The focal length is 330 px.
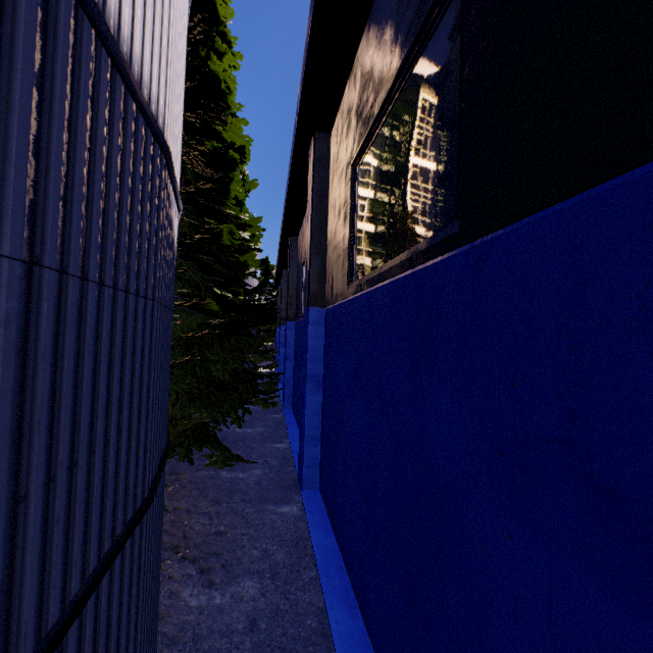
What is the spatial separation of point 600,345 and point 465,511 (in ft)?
5.54

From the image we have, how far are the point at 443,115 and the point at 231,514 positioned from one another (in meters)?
8.63

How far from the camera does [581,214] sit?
1.70 meters

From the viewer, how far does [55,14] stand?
141 cm

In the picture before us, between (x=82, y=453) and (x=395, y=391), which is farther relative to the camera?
(x=395, y=391)

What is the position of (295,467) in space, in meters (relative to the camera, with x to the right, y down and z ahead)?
(-1.01, 4.57, 10.56)

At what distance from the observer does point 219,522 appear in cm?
736

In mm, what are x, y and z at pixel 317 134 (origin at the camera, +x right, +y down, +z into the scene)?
(-246, -5453, 9258)

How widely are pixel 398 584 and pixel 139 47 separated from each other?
18.1 ft

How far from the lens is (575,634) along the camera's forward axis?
1.64m

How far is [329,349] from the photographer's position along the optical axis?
330 inches

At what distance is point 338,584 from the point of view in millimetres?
5598

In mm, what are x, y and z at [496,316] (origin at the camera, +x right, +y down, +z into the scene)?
(1196, -68, 2299)

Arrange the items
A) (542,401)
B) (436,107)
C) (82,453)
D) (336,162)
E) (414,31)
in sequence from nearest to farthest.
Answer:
(82,453)
(542,401)
(436,107)
(414,31)
(336,162)

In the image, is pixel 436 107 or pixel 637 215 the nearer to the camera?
pixel 637 215

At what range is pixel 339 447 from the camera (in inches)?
269

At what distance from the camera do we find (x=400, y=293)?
3.99 m

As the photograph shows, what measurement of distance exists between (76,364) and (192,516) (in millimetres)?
7473

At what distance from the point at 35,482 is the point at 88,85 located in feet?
6.31

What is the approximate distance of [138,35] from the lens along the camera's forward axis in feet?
7.41

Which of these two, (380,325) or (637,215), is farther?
(380,325)

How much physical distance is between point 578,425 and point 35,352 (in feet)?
8.40

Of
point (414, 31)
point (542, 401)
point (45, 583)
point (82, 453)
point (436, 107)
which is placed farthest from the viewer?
point (414, 31)
